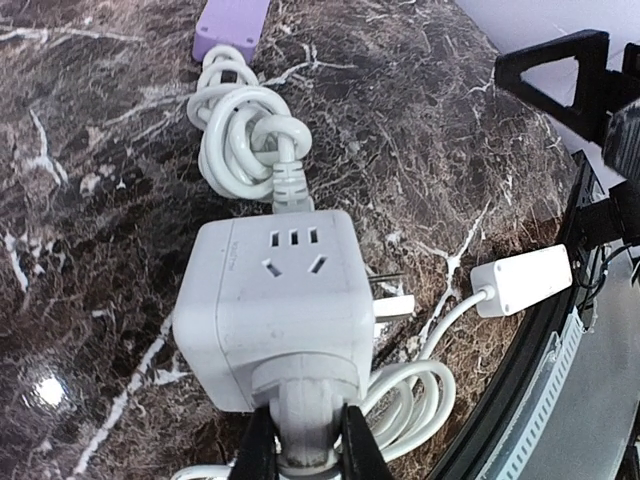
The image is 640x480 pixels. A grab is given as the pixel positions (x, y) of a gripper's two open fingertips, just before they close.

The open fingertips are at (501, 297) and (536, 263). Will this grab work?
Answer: No

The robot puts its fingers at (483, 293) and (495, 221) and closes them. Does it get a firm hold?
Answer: No

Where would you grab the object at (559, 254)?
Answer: [[485, 252], [502, 324]]

